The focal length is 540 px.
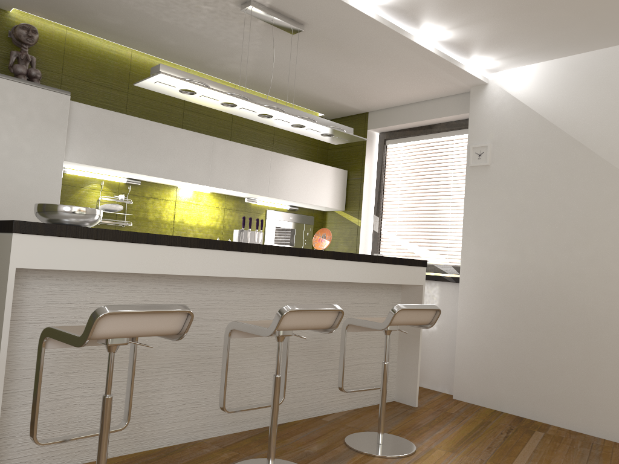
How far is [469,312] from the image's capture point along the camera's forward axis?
14.6 ft

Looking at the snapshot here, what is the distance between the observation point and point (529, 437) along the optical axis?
3.55 m

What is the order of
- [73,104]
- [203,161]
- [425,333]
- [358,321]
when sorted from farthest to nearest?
[425,333] > [203,161] > [73,104] > [358,321]

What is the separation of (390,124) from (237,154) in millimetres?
1646

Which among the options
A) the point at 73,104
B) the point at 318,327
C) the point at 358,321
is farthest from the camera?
the point at 73,104

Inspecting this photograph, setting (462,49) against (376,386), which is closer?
(376,386)

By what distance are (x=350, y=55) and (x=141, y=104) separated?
1788mm

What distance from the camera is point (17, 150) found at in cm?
342

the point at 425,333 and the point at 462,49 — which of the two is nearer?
the point at 462,49

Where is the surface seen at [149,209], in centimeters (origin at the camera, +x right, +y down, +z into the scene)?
(-136, -19, 455)

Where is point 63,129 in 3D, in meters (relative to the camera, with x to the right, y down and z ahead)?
(-1.66, -0.69, 3.61)

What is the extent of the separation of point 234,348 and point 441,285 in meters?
2.30

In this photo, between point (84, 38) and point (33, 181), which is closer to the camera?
point (33, 181)

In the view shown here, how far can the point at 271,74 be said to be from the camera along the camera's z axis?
4700 millimetres

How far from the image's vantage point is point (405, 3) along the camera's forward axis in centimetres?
345

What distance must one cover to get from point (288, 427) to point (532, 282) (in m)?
2.15

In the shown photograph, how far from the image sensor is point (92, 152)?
3.88m

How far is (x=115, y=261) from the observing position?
2.49m

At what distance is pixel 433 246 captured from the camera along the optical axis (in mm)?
5128

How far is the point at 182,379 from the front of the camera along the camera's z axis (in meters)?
2.96

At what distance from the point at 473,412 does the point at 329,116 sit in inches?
132

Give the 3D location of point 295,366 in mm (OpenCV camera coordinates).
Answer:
(-90, 888, 3541)

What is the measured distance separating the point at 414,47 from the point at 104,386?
9.95ft
